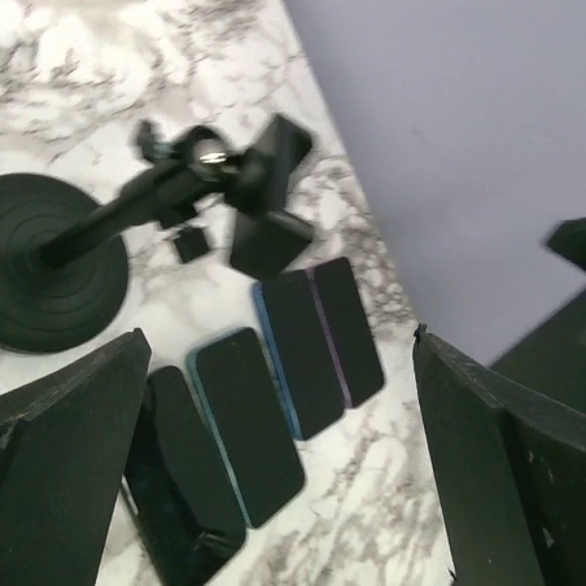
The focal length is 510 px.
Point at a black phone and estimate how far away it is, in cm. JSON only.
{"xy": [230, 371], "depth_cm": 39.5}
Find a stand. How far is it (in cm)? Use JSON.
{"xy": [29, 254], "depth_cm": 29.6}
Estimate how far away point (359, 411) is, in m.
0.514
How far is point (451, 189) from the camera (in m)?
0.578
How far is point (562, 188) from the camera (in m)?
0.518
